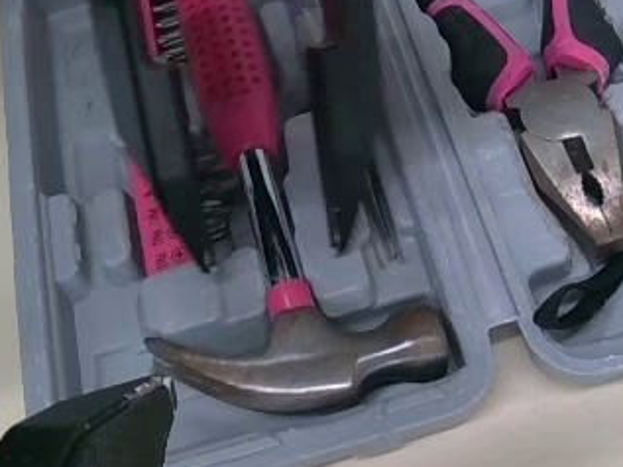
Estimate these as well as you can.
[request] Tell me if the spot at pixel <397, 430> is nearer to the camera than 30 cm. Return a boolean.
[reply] True
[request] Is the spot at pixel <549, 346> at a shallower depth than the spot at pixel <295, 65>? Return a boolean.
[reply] True
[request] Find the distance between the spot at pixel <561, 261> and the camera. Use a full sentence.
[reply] Measured from the camera, the spot at pixel <561, 261> is 19.6 cm away.
